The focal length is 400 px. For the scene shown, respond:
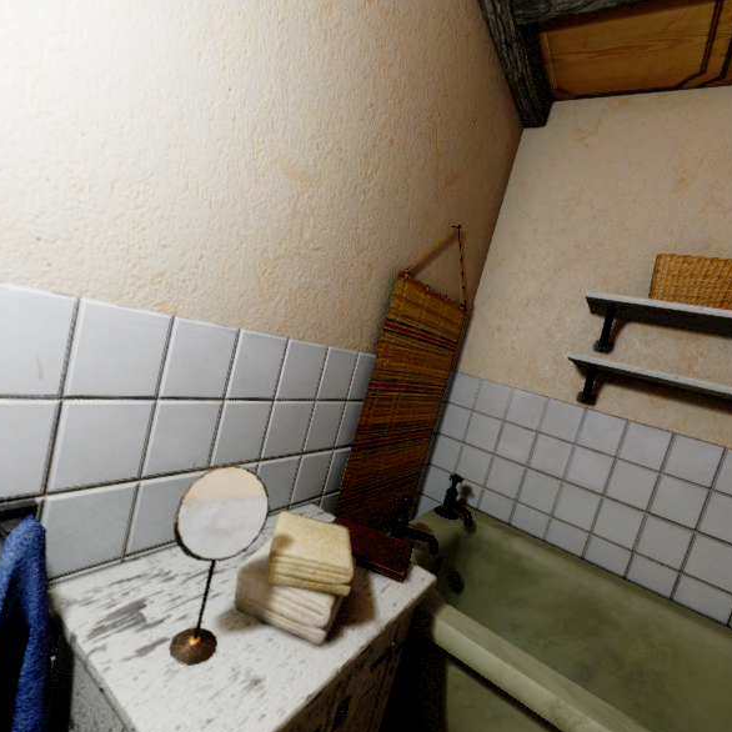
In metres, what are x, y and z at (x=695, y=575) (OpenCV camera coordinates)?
(1.36, 0.87, 1.62)

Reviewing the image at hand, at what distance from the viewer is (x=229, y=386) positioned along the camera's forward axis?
1.01m

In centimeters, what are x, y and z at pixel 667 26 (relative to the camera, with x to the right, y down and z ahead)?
(113, -126, 153)

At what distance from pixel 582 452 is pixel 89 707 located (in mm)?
1936

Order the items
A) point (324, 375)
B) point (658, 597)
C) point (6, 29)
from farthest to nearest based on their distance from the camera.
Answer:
point (658, 597)
point (324, 375)
point (6, 29)

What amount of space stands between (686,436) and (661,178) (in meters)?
1.15

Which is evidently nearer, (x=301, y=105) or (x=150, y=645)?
(x=150, y=645)

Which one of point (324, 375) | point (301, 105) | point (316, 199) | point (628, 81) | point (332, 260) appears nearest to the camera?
point (301, 105)

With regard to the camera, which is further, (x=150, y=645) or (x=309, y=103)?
(x=309, y=103)

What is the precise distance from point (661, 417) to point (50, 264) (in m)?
2.13

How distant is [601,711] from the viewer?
3.14ft

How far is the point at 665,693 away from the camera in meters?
1.51

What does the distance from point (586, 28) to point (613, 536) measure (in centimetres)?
213

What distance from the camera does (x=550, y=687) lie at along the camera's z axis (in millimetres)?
992

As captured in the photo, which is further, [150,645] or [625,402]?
[625,402]

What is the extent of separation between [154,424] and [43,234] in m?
0.41

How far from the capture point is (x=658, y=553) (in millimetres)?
1688

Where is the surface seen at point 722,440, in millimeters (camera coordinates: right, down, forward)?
(1455, 305, 1613)

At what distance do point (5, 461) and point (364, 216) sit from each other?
1059mm

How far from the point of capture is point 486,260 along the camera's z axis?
86.9 inches

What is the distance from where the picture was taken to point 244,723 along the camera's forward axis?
2.00ft

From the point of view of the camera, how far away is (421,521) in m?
1.79

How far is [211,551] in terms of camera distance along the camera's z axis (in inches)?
26.9
